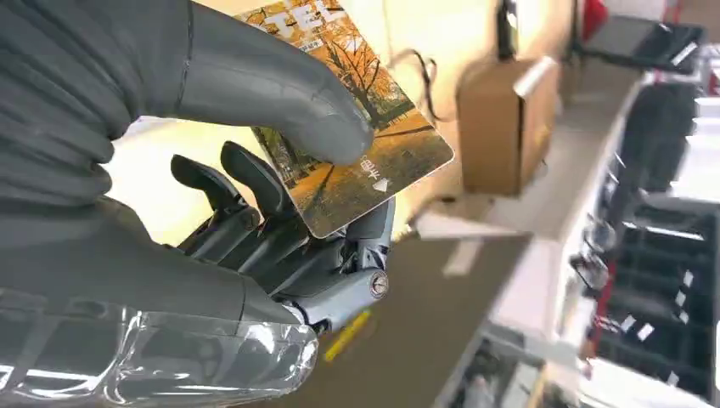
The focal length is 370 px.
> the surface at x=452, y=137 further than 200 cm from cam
no
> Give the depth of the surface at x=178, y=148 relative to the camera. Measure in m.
0.35
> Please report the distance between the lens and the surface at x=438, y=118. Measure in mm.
682
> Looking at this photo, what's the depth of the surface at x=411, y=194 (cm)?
66
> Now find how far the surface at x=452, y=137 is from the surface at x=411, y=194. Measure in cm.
16
